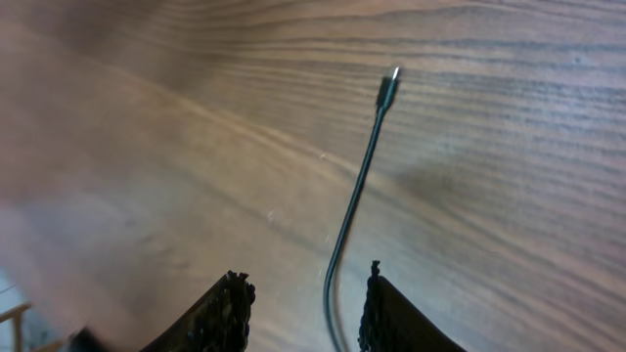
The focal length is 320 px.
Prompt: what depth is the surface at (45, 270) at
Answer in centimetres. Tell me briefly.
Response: About 49.0 centimeters.

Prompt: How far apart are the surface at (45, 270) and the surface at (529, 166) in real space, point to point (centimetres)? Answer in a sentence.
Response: I'd say 64.0 centimeters.

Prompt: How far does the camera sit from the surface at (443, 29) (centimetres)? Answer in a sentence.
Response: I'd estimate 19.9 centimeters.

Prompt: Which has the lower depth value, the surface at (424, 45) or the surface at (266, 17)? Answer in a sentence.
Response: The surface at (424, 45) is closer.

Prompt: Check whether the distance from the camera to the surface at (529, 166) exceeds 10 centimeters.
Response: yep

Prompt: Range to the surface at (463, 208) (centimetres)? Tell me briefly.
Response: Maybe 20.5 centimeters.

